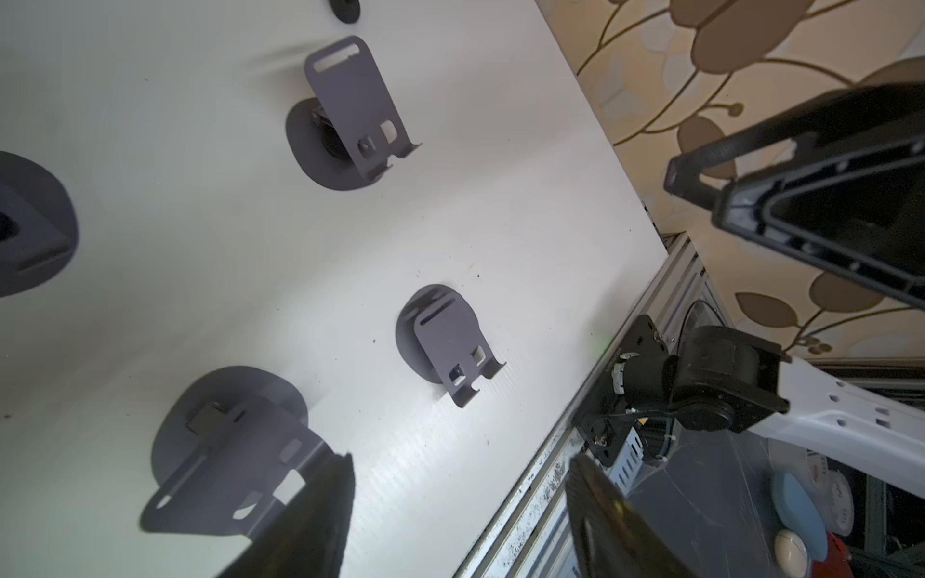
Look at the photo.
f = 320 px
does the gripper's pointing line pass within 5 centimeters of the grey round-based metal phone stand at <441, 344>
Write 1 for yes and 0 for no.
0
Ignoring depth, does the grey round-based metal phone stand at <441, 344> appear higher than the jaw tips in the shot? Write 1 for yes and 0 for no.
1
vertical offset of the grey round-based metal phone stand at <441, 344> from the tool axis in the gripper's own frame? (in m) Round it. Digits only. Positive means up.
-0.08
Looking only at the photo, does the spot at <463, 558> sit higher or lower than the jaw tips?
lower
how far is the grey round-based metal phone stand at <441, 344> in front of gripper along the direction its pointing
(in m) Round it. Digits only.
0.17
